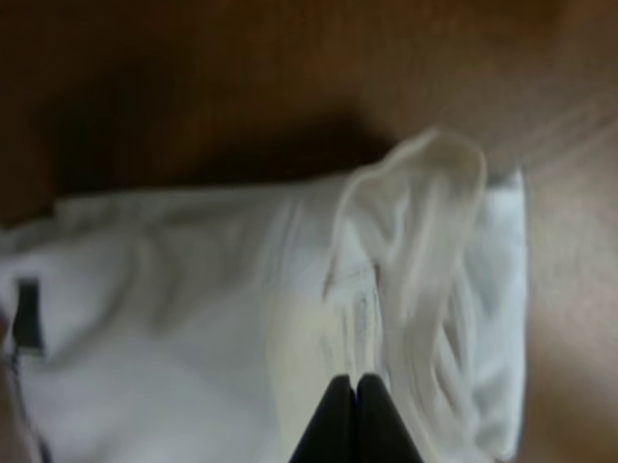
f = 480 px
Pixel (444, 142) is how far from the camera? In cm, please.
18 cm.
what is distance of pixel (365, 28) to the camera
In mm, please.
I'd say 200 mm.
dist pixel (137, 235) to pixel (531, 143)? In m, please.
I'd say 0.18 m.
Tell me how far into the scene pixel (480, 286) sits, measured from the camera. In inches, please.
About 8 in.
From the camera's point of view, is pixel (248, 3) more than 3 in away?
yes
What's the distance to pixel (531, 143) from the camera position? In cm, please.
Pixel (531, 143) sits about 22 cm away.
